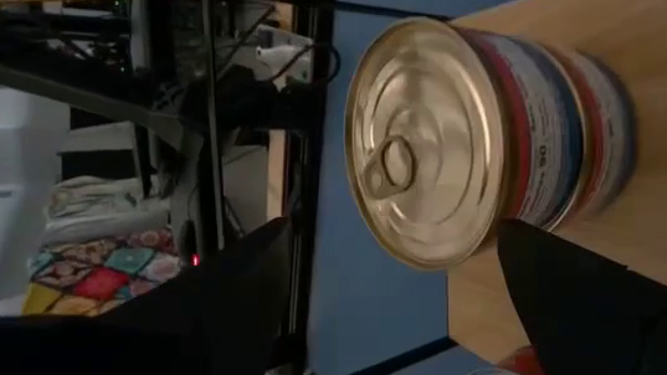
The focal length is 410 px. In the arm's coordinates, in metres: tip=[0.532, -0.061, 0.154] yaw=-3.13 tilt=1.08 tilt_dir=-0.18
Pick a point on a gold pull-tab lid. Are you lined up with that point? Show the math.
Gold pull-tab lid: at (415, 143)
Spot straight below the gripper: (550, 201)
Error right in the picture ≈ -0.034 m
Error up in the picture ≈ 0.017 m
Picture right, in the arm's axes = (cos(yaw), sin(yaw)) = (cos(-3.13), sin(-3.13)) = (-1.000, -0.012)
Picture up, in the arm's axes = (-sin(yaw), cos(yaw)) = (0.012, -1.000)
Move = error right × picture right + error up × picture up = -0.034 × (-1.000, -0.012) + 0.017 × (0.012, -1.000) = (0.034, -0.017) m
Goal = tip + move = (0.532, -0.061) + (0.034, -0.017) = (0.566, -0.078) m
Distance to move = √(0.034² + (-0.017)²) = 0.038 m
Lined up (within 0.02 m)? 0.038 ≥ 0.02, so no
